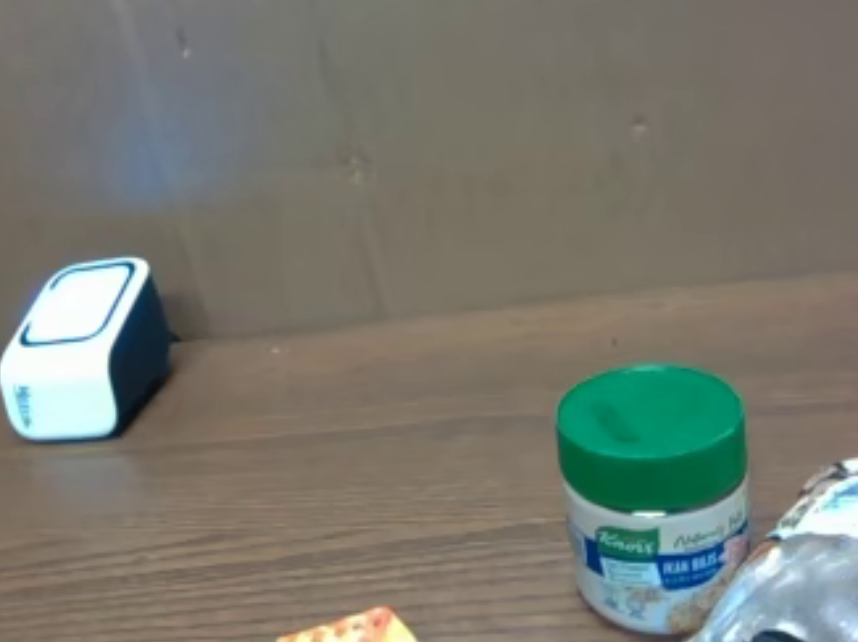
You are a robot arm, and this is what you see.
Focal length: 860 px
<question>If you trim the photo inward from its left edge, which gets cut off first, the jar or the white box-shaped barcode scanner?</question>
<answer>the white box-shaped barcode scanner</answer>
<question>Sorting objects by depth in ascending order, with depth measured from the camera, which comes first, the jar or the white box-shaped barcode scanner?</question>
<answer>the jar</answer>
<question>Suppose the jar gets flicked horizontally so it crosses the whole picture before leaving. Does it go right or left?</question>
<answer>left</answer>
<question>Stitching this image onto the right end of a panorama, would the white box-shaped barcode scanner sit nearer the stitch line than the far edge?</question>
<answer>yes</answer>
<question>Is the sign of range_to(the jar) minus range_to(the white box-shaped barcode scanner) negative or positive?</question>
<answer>negative</answer>
